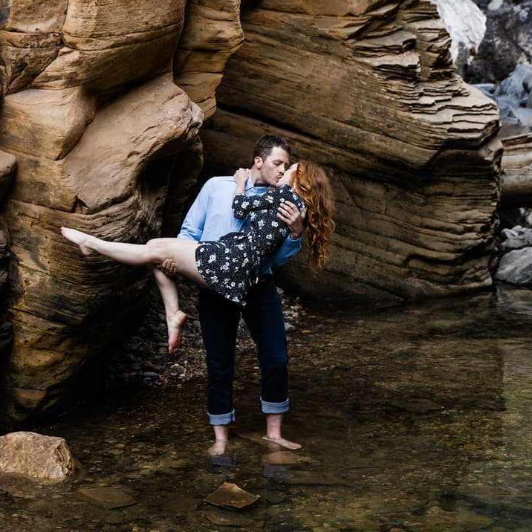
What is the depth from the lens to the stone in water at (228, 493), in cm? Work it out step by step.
Opposite edges: (210, 492), (258, 499)
Physical span parallel to the image plane: about 24.5 cm
Span in pixels = sqrt((258 - 210)^2 + (499 - 492)^2) = 49 px
Focal length: about 990 px
Distance from the camera = focal length * physical span / span in pixels = 990 * 24.5 / 49 = 495.0 cm
